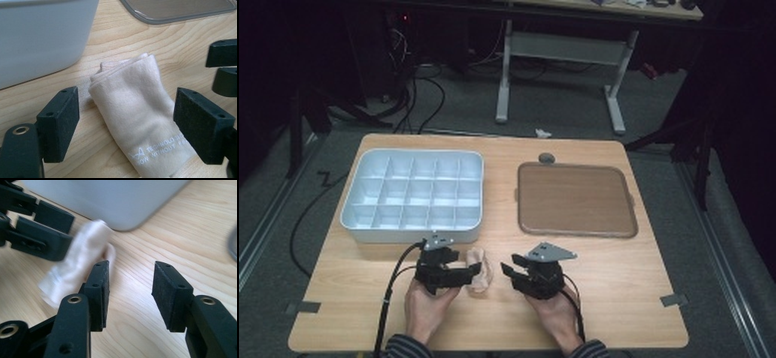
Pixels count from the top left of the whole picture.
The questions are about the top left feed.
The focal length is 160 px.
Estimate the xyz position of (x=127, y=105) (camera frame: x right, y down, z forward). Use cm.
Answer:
(0.6, 1.2, 12.5)

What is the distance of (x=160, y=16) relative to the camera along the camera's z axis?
0.247m

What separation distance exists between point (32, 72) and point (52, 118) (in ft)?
0.239

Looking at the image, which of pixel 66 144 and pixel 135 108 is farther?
pixel 135 108

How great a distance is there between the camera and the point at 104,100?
0.124m

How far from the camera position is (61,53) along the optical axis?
121mm

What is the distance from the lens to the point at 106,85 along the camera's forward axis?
0.406 feet

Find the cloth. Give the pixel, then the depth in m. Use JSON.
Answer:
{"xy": [139, 108], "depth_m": 0.128}

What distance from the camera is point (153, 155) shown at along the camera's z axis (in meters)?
0.120

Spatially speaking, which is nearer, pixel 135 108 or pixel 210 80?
pixel 135 108

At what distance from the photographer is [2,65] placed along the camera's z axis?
9.6 cm

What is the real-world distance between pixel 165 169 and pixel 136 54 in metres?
0.125

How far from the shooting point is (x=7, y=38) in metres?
0.081

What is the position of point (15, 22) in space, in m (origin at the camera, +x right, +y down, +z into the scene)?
(-0.050, -0.033, 0.076)

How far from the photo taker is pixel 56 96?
0.084 meters

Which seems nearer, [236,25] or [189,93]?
[189,93]

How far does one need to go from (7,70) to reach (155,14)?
217mm

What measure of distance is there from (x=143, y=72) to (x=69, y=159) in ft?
0.279
